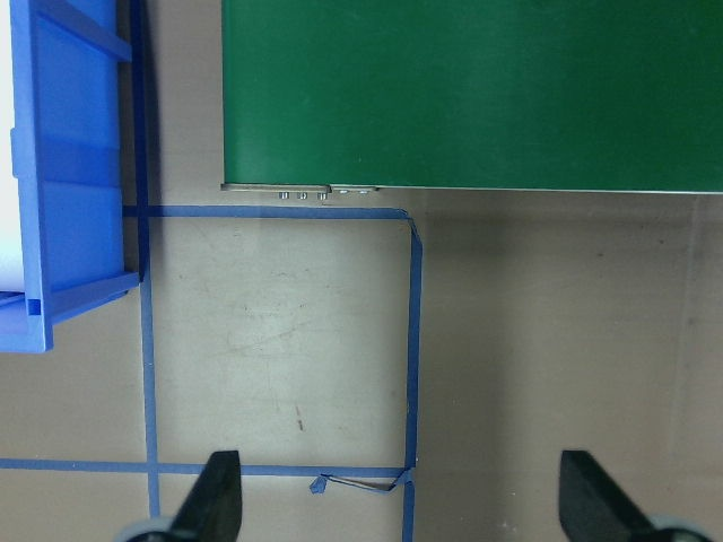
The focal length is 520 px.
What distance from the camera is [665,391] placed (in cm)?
47.1

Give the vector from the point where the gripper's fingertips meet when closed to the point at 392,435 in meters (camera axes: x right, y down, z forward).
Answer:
(0.013, 0.091, 0.320)

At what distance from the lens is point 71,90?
1.208ft

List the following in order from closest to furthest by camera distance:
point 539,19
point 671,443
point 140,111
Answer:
point 539,19 → point 140,111 → point 671,443

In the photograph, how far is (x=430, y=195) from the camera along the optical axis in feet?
1.48

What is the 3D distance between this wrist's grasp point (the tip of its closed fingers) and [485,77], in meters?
0.30

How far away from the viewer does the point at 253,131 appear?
37.8 centimetres

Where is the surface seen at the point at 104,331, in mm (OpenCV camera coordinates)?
(-234, 52, 471)

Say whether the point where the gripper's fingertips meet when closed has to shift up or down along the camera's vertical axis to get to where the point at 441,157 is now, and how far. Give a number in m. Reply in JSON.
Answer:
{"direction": "up", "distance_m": 0.141}

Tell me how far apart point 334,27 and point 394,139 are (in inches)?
3.46

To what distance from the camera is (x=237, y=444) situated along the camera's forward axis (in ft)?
1.59

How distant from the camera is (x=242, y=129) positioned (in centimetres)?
37.8

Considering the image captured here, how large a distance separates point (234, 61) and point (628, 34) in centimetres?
27.9

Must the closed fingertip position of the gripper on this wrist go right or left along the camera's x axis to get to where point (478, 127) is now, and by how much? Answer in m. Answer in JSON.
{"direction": "right", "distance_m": 0.069}

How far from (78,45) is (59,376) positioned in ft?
0.94

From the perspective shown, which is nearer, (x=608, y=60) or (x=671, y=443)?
(x=608, y=60)

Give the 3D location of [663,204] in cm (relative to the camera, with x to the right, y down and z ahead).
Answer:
(25.7, -5.9, 45.0)

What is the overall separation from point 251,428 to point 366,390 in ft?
0.37

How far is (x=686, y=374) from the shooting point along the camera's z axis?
1.539 feet

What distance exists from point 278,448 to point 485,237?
268 mm

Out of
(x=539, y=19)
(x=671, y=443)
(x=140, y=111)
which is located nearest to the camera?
(x=539, y=19)

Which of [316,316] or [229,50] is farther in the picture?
[316,316]

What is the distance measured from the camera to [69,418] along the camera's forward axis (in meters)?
0.48

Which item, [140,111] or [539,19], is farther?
[140,111]

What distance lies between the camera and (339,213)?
45.5cm

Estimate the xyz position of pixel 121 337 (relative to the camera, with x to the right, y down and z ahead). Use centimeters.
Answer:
(-21.9, 5.8, 47.2)

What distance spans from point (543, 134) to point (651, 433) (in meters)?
0.30
